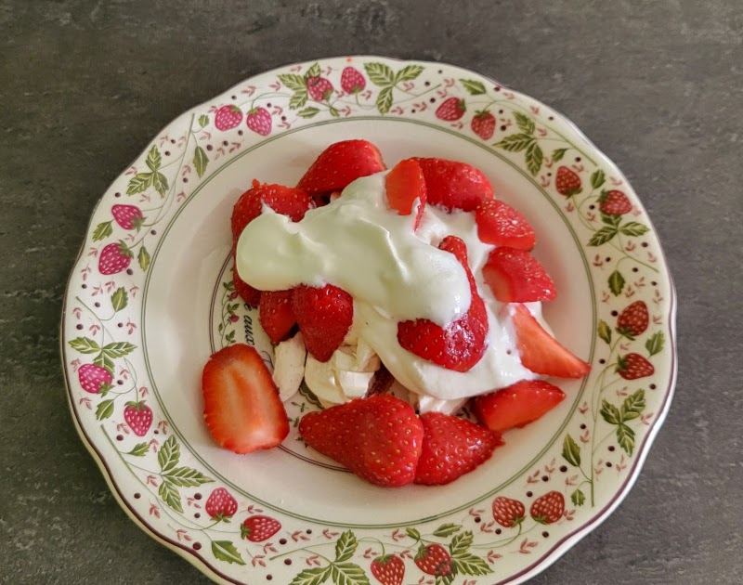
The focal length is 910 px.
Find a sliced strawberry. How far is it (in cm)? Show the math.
Location: (456, 333)
Opposite edges: (440, 365), (463, 242)
Span in pixels = √((463 − 440)² + (365 − 242)²) = 125 px
Real span ≈ 4.3 cm
Depth = focal length × real span / span in pixels = 910 × 4.3 / 125 = 31.3 cm
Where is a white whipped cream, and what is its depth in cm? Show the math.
Location: (384, 284)
Opposite edges: (262, 214), (535, 376)
Span in pixels = √((535 − 262)² + (376 − 214)²) = 317 px
Real span ≈ 11.1 cm
Depth = focal length × real span / span in pixels = 910 × 11.1 / 317 = 31.9 cm
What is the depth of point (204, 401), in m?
0.328
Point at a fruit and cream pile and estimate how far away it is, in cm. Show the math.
Location: (386, 318)
Opposite edges: (236, 268), (584, 374)
Span in pixels = √((584 − 236)² + (374 − 268)²) = 364 px
Real span ≈ 12.8 cm
Depth = focal length × real span / span in pixels = 910 × 12.8 / 364 = 32.0 cm
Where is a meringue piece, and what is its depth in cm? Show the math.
Location: (289, 366)
Opposite edges: (283, 401), (294, 335)
Span in pixels = √((294 − 283)² + (401 − 335)²) = 67 px
Real span ≈ 2.5 cm
Depth = focal length × real span / span in pixels = 910 × 2.5 / 67 = 34.0 cm
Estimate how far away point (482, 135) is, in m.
0.360
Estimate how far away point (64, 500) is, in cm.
33.4
